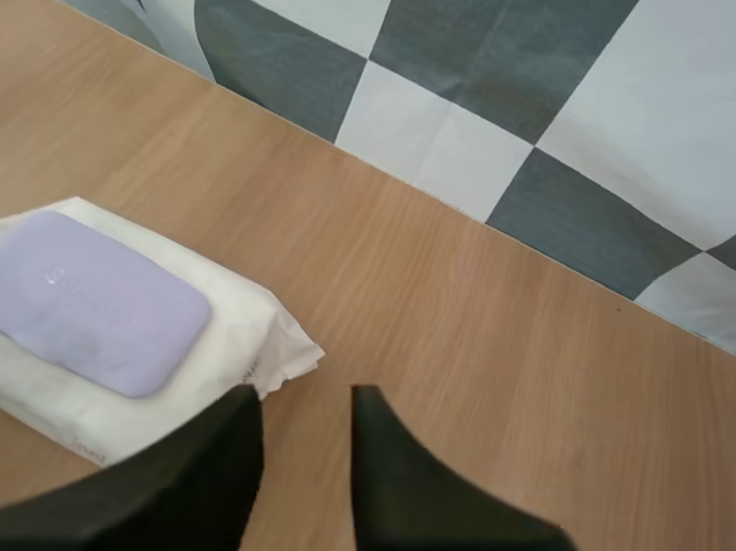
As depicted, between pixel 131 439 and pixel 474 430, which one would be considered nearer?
pixel 131 439

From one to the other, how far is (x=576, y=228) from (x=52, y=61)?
47.2 centimetres

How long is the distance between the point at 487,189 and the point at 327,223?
146 millimetres

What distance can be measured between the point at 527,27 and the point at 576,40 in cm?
3.5

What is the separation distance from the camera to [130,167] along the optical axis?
0.377 metres

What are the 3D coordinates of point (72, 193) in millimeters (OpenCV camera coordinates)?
(-217, -60, 353)

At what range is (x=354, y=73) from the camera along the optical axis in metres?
0.409

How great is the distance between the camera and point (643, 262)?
0.419 m

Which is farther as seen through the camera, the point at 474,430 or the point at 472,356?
the point at 472,356

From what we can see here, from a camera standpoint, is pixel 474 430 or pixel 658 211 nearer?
pixel 474 430

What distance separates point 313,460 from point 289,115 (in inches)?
11.80

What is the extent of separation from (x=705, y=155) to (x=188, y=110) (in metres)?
0.404

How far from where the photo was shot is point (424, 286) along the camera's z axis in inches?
15.56

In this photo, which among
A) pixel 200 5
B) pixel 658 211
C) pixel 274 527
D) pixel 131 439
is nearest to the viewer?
pixel 131 439

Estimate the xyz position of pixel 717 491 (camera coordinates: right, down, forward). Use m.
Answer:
(0.266, 0.165, 0.374)

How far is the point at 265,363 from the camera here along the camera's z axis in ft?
0.920

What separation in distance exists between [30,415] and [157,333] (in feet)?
0.233

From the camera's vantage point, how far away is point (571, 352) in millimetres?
402

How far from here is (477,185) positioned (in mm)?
433

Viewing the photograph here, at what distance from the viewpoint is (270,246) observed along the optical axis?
376mm

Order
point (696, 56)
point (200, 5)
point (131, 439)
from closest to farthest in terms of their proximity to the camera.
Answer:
point (131, 439) < point (696, 56) < point (200, 5)

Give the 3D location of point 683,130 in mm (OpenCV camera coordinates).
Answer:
(219, -101, 338)

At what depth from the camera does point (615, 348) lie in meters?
0.416
